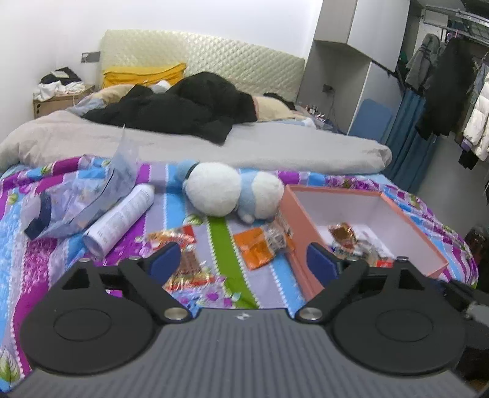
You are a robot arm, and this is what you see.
Operator: On the horizontal interval spanning the centers of the white tube at <111, 227> and the blue-and-white plush toy at <216, 189>, which end, right or left, is the white tube at <111, 227> at?
Robot: left
Operator: If the camera pans right, will the white tube at <111, 227> drift toward the middle of the frame?
Robot: no
